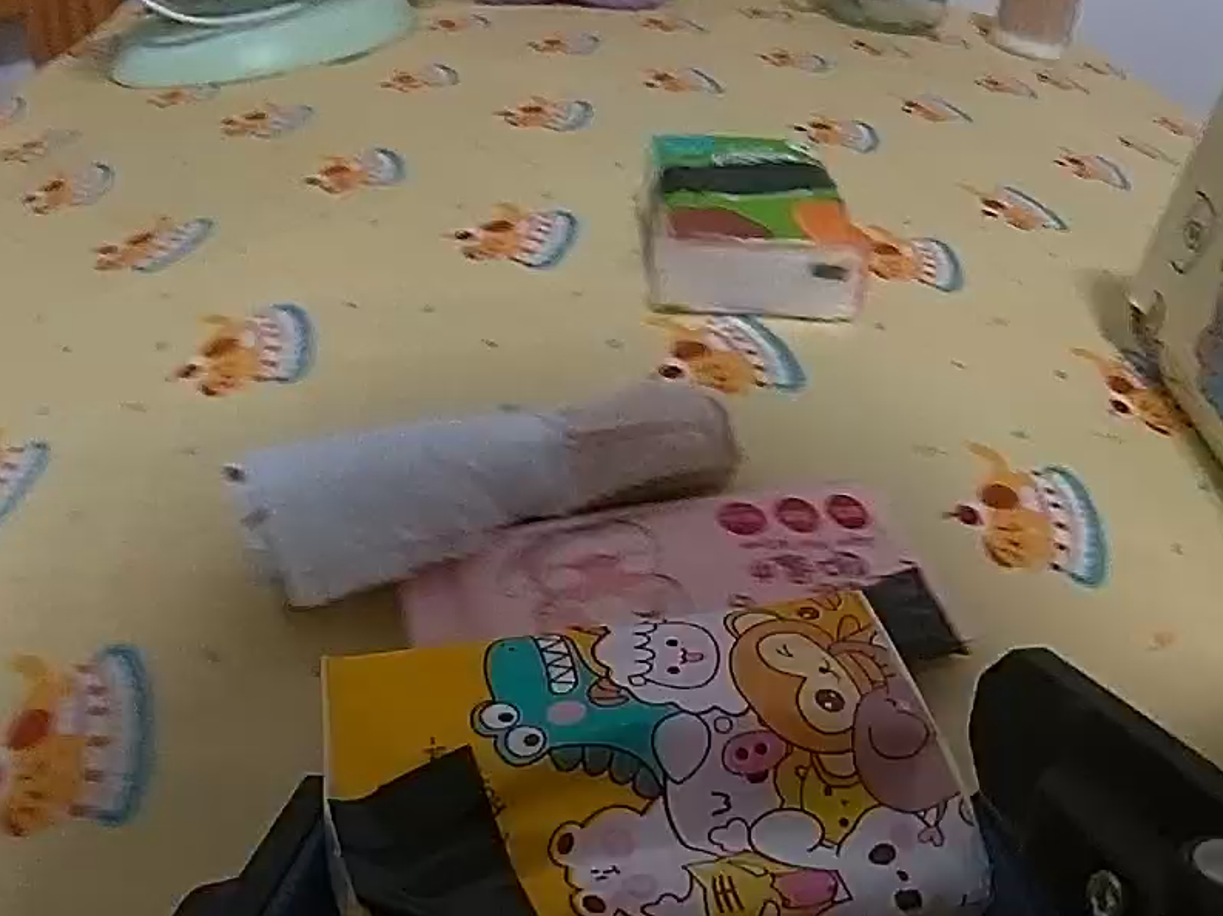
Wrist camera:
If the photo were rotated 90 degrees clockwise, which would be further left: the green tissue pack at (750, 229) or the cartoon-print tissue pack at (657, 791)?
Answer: The cartoon-print tissue pack
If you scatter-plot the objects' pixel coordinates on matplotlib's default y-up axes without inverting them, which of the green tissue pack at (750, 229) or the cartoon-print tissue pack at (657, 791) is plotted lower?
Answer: The green tissue pack
